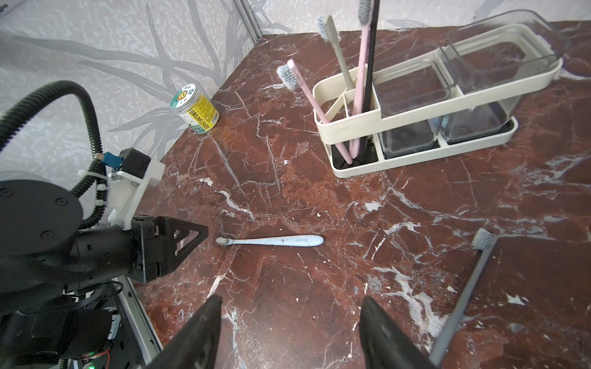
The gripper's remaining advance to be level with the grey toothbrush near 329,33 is 7.1 inches.
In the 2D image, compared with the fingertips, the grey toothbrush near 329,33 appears higher.
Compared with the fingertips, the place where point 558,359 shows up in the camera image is lower.
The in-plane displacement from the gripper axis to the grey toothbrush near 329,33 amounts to 1.5 inches right and 4.8 inches up.
